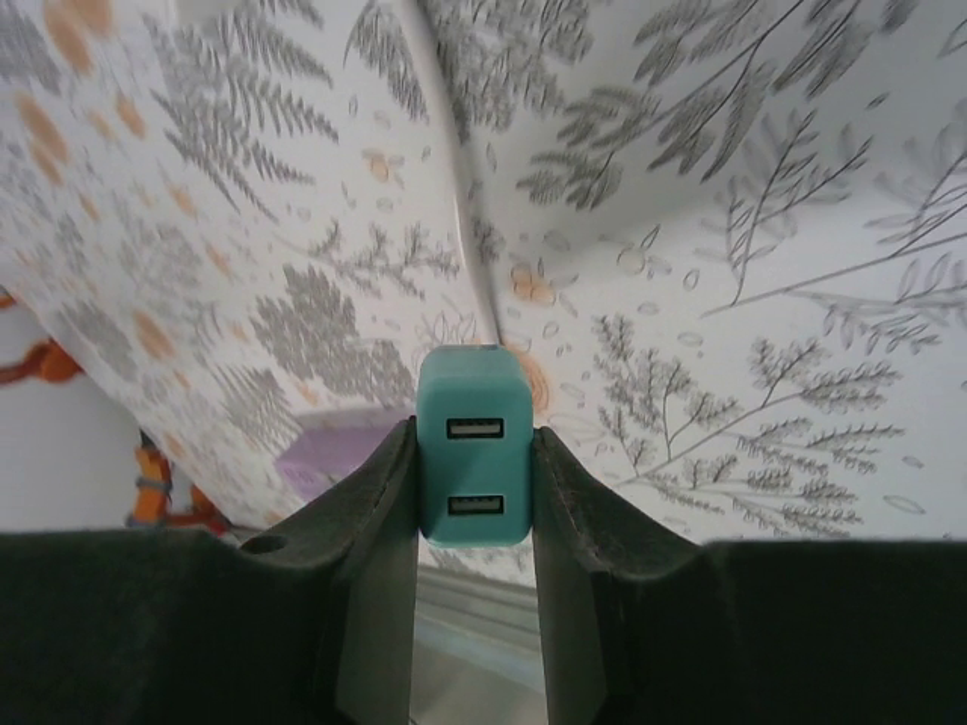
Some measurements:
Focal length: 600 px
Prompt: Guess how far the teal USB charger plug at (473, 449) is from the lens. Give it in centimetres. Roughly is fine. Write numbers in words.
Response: Thirteen centimetres.

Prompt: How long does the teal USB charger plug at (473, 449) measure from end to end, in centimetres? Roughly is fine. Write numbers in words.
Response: Five centimetres.

